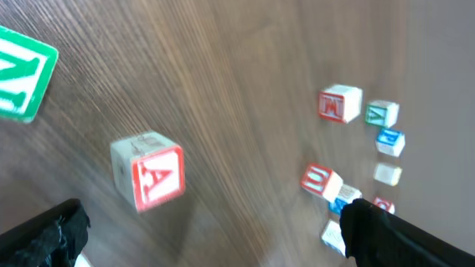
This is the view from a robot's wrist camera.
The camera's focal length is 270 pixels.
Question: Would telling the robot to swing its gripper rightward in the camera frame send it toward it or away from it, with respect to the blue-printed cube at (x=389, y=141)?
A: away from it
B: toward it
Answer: B

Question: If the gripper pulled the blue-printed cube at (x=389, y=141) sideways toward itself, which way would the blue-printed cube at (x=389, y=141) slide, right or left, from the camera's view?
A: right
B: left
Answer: B

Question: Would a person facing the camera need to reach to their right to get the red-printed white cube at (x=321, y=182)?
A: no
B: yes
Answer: A

